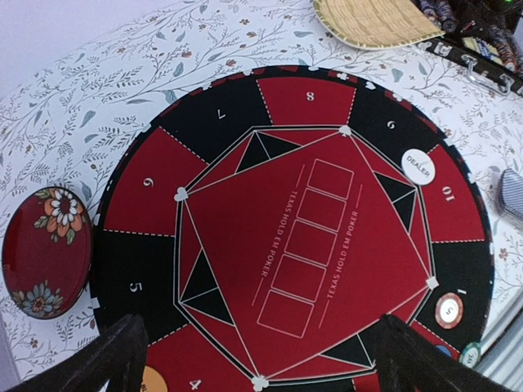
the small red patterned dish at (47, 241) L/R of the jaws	left
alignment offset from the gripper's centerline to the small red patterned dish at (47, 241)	25.4 centimeters to the left; 8.0 centimeters down
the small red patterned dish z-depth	26.5 centimeters
